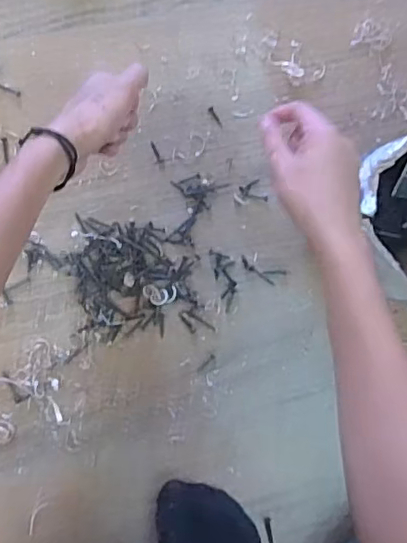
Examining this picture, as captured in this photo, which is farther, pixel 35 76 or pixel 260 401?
pixel 260 401

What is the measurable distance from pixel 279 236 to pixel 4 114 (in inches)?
11.71

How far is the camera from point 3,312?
0.52 m

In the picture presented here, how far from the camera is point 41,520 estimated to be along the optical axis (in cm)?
54.0

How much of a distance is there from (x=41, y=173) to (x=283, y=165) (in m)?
0.19

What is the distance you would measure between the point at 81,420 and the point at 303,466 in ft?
0.72

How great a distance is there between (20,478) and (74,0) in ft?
1.50

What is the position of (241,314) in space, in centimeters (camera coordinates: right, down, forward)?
(3.5, 3.8, 57.2)

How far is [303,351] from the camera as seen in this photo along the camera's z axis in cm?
58.8

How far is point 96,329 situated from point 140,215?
11.6cm

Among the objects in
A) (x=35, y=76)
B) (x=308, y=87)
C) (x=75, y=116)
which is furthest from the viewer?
(x=308, y=87)

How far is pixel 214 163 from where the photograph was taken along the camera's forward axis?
1.833 feet

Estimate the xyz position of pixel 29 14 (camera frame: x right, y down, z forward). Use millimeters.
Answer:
(-172, -254, 509)

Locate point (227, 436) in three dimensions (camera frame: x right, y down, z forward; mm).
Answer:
(20, 152, 575)

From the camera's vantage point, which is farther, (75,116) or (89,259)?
(89,259)

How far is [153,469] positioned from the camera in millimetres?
558

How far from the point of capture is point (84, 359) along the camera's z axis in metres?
0.54

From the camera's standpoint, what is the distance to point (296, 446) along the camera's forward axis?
1.950ft

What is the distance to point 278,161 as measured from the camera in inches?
17.66

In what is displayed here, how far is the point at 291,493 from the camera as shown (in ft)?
1.95

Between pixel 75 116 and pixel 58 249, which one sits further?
pixel 58 249

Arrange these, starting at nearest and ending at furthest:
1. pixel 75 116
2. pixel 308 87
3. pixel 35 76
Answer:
pixel 75 116
pixel 35 76
pixel 308 87

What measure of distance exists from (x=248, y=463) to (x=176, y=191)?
269 millimetres
